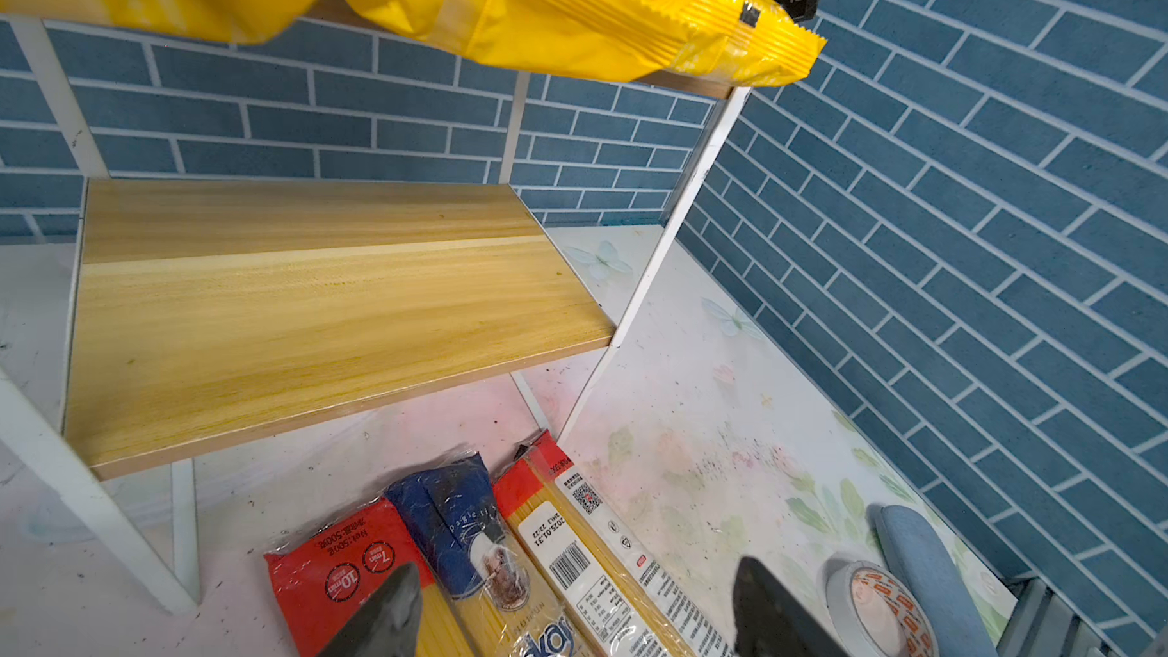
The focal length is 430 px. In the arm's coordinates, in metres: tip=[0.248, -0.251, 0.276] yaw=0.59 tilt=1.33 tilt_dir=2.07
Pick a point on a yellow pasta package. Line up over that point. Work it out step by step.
Yellow pasta package: at (656, 636)
Spot straight below the gripper: below the picture
Gap right in the picture ~ 0.148 m
Gap up in the picture ~ 0.056 m
Picture right, in the arm's axes = (cos(yaw), sin(yaw)) = (cos(0.59), sin(0.59)) = (0.831, 0.556)
Picture up, in the arm's axes = (-sin(yaw), cos(yaw)) = (-0.556, 0.831)
Move = gap right * picture right + gap up * picture up = 0.148 * (0.831, 0.556) + 0.056 * (-0.556, 0.831) = (0.092, 0.129) m
Goal = tip + move = (0.248, -0.251) + (0.092, 0.129) = (0.340, -0.122) m
Distance to move = sqrt(0.092**2 + 0.129**2) = 0.158 m
Already lined up (within 0.02 m)? 0.158 >= 0.02, so no
